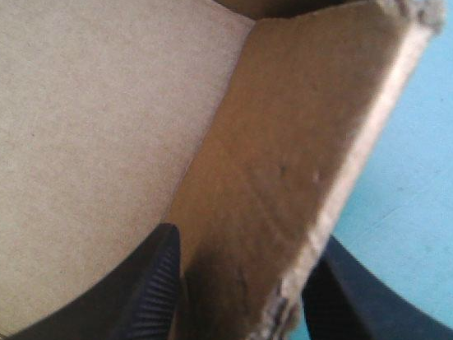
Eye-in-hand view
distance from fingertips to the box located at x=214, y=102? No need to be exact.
It's 3 inches.

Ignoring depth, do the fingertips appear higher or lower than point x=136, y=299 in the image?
The fingertips are higher in the image.

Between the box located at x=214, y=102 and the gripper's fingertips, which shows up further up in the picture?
The box located at x=214, y=102 is further up in the picture.

